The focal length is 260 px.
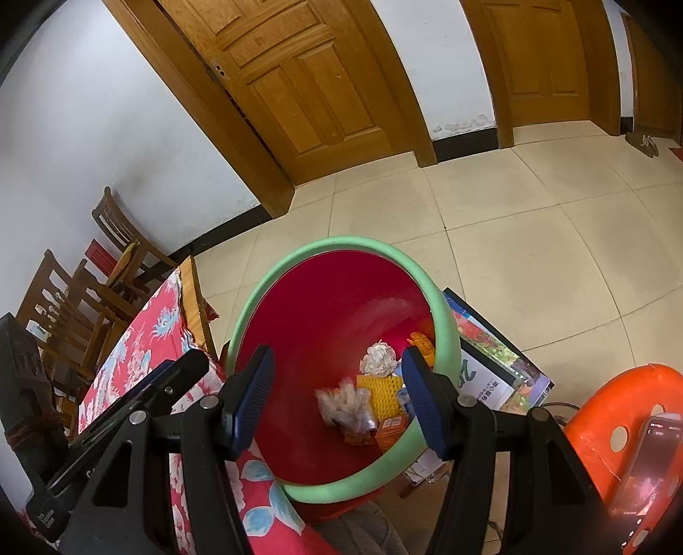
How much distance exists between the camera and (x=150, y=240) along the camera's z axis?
5.506ft

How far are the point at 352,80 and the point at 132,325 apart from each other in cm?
135.2

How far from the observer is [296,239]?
1.289m

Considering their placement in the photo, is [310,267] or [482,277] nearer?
[310,267]

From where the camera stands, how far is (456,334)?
170mm

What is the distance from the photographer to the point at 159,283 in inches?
75.02

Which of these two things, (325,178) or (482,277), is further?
(325,178)

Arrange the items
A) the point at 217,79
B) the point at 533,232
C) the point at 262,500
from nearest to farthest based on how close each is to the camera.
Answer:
the point at 262,500, the point at 533,232, the point at 217,79

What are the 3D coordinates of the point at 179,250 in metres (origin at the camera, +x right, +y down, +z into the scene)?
(-1.259, -0.257, 1.779)

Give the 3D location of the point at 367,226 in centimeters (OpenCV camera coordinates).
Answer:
(12.0, -24.1, 110.8)

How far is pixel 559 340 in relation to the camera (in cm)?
51.2

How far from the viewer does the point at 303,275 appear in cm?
30.1

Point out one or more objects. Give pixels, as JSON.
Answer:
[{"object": "phone", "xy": [649, 461]}, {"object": "blurred clear wrapper", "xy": [342, 406]}]

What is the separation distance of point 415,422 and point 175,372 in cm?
14.5

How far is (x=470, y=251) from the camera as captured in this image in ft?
2.638

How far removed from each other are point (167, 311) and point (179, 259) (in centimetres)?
185.2

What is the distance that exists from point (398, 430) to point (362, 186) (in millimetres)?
1216

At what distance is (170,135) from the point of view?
1039 mm
